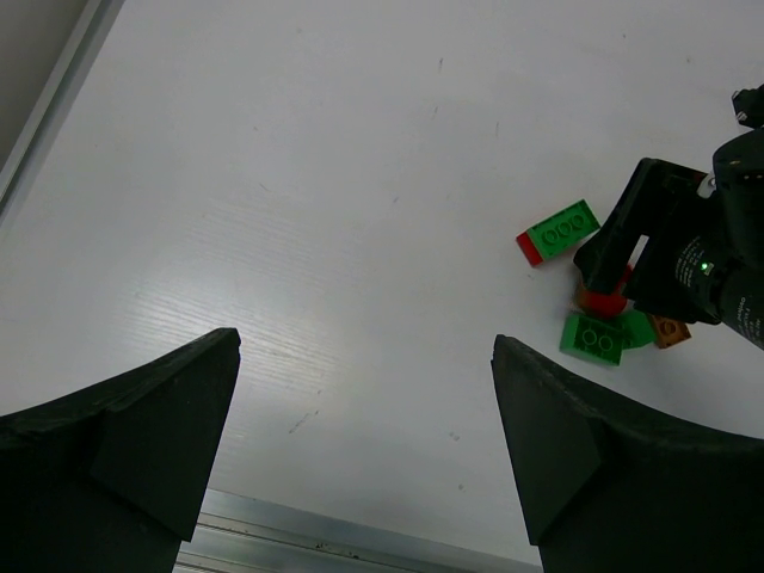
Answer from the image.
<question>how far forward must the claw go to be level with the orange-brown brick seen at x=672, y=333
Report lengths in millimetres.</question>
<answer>165 mm</answer>
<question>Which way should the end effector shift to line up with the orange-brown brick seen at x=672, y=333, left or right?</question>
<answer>right</answer>
